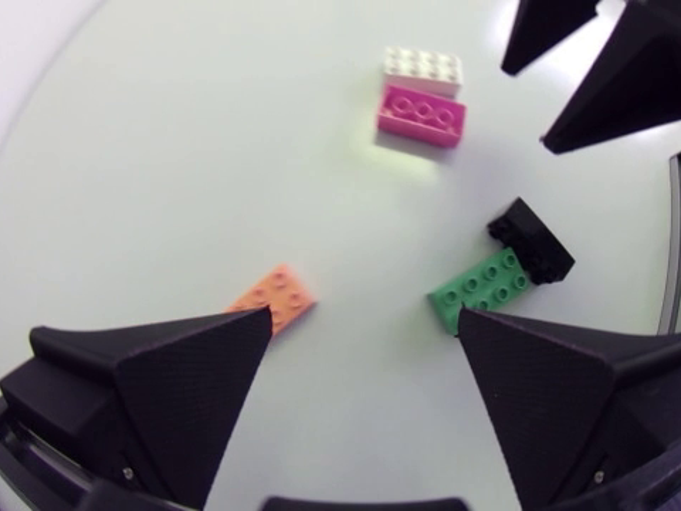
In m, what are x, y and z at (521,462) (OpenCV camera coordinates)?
(0.046, 0.056, 0.063)

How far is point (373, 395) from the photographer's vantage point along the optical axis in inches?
7.94

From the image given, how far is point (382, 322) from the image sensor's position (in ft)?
0.687

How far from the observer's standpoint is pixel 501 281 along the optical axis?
0.191 m

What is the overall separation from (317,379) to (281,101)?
214mm

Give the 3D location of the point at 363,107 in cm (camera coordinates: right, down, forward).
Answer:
(1.8, -11.7, 23.7)

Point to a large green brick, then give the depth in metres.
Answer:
(480,286), 0.191 metres

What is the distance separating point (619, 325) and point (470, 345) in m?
0.222

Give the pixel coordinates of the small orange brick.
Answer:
[275,298]

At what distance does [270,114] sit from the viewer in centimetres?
23.9

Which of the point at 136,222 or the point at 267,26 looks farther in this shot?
the point at 267,26

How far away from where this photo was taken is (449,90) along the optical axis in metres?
0.228

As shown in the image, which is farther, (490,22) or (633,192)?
(490,22)

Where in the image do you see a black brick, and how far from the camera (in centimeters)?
(532, 239), 18.2 centimeters

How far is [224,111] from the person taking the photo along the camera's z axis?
242 mm

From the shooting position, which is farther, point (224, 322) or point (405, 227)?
point (405, 227)

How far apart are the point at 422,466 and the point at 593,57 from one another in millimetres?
467

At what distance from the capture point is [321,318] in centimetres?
21.2

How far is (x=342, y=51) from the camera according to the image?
0.248 m

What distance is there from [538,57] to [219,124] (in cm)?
24.2
